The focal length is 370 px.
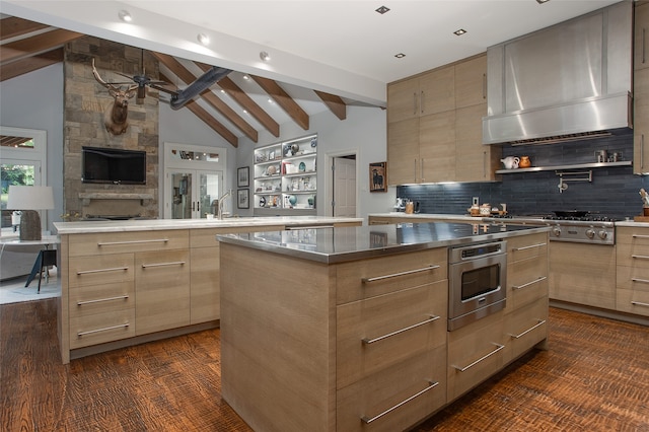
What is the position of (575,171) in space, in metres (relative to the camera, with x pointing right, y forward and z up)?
(2.81, 4.15, 0.49)

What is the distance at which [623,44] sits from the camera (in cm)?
349

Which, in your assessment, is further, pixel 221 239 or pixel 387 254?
pixel 221 239

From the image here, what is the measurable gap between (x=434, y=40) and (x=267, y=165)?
20.2 ft

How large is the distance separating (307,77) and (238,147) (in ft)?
20.8

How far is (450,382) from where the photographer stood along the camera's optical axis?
1797 millimetres

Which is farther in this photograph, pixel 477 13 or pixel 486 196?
pixel 486 196

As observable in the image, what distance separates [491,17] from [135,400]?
4476 mm

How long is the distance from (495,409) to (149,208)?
707cm

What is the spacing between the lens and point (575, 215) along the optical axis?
393cm

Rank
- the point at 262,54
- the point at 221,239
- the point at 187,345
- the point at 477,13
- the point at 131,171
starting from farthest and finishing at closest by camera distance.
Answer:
1. the point at 131,171
2. the point at 262,54
3. the point at 477,13
4. the point at 187,345
5. the point at 221,239

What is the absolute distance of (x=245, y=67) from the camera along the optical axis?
4414 millimetres

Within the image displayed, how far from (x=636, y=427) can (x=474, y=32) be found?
154 inches

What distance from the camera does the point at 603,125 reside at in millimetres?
3588

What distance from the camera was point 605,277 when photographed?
344 cm

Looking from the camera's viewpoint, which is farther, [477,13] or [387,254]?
[477,13]

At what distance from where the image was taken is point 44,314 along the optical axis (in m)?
3.60

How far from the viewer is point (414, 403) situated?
161 cm

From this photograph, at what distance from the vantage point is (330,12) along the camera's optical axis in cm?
373

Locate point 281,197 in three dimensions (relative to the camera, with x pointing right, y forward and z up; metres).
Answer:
(-1.06, 9.09, 0.46)

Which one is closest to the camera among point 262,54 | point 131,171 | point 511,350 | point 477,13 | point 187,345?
point 511,350

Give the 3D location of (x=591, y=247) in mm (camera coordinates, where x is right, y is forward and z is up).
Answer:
(2538, 3518, -303)

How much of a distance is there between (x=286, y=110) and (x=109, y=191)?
3808 mm
